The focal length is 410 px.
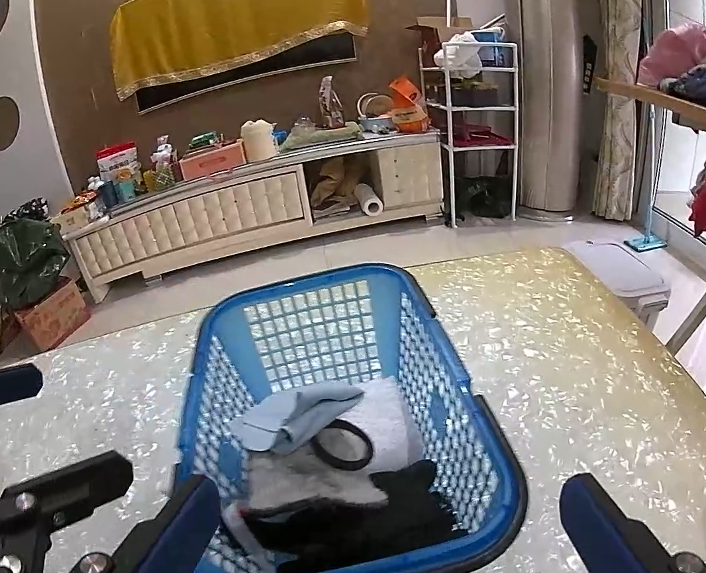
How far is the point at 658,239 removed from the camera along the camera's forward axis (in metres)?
1.449

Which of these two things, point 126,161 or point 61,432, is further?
point 126,161

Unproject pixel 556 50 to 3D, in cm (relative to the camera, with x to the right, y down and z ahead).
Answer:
(79.5, -103.6, 133.5)

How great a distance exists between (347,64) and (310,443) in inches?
69.81

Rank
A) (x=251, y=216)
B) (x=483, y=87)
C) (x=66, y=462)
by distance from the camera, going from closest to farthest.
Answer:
(x=66, y=462) < (x=483, y=87) < (x=251, y=216)

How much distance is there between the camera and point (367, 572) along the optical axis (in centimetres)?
13.0

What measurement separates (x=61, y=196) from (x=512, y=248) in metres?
2.170

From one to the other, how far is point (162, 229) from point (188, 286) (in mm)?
273

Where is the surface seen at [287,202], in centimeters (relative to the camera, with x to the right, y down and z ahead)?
(-26.8, -34.7, 163.2)

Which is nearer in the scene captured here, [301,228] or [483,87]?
[483,87]

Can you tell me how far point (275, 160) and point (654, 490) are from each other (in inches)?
61.20

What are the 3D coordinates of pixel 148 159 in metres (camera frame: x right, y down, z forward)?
(-0.981, -0.646, 1.711)

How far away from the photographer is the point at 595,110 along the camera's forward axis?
150.8 centimetres

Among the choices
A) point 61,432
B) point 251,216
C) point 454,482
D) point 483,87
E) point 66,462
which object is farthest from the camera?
point 251,216

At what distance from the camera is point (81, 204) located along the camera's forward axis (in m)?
1.429

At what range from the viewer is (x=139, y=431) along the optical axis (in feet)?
1.294

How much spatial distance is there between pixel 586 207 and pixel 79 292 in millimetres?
2384

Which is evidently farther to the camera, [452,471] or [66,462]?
[66,462]

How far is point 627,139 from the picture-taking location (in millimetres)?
1409

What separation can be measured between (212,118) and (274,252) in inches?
27.86

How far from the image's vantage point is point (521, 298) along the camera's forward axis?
19.23 inches

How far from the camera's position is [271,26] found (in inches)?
58.05

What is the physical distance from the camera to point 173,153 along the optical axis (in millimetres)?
1511
